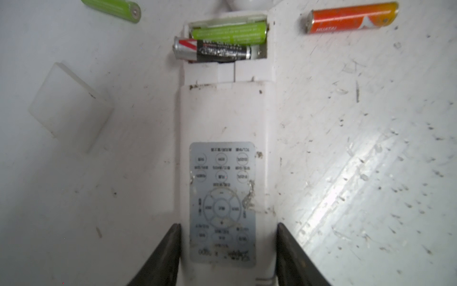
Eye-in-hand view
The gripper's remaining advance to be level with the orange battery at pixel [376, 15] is 3.8 centimeters.
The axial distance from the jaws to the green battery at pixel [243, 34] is 4.1 centimeters.
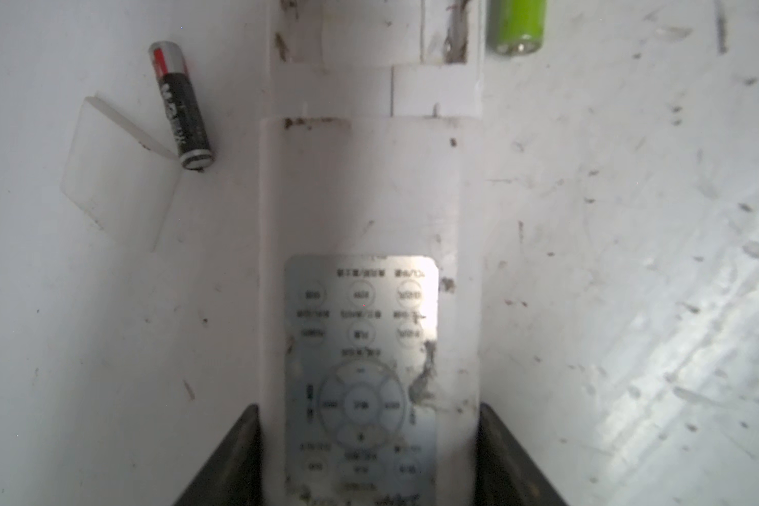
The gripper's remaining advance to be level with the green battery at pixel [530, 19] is 2.8 centimeters.
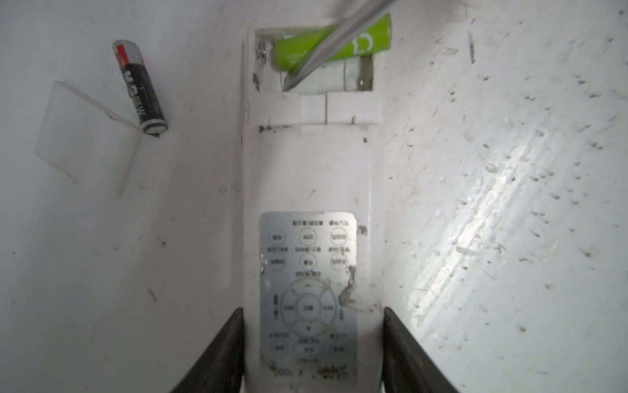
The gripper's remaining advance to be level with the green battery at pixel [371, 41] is 3.1 centimeters.
